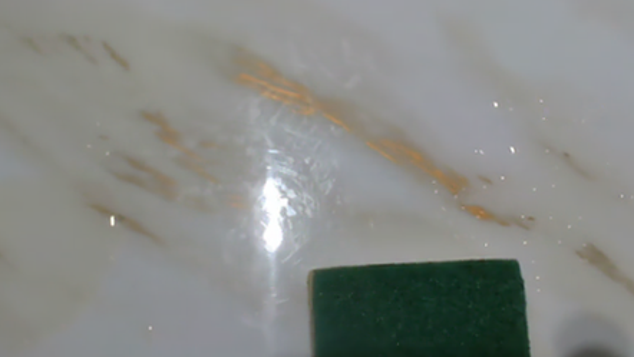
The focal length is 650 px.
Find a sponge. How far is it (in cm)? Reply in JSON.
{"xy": [418, 323], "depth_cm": 21.3}
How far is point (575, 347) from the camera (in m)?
0.24
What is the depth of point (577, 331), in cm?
24.4
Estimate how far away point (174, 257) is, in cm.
24.2
